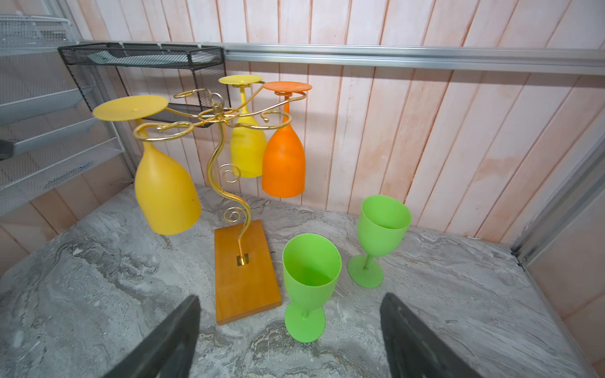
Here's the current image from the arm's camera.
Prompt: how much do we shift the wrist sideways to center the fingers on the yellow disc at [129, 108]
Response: About 19.2 centimeters left.

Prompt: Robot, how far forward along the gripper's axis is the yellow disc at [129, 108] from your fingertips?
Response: About 19.8 centimeters along the axis.

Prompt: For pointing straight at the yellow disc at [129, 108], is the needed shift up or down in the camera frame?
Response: Should be up.

